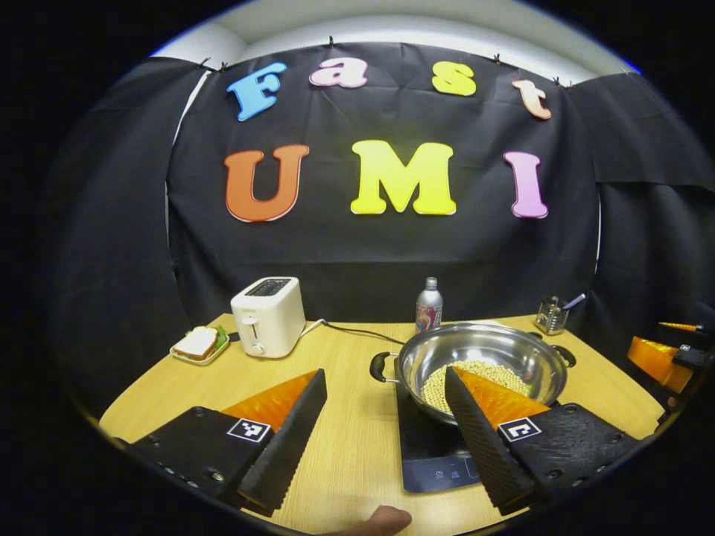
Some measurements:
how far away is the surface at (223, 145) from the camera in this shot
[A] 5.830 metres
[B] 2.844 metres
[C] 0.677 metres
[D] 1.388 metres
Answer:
C
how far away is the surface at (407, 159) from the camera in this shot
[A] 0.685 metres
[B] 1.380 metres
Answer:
A
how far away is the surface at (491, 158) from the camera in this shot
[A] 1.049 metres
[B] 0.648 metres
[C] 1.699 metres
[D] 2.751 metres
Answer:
B
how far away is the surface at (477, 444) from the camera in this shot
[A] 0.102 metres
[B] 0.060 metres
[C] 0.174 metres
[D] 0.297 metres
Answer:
B
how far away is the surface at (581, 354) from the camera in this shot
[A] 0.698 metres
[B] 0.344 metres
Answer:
B
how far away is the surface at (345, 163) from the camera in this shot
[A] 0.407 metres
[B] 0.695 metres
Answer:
B
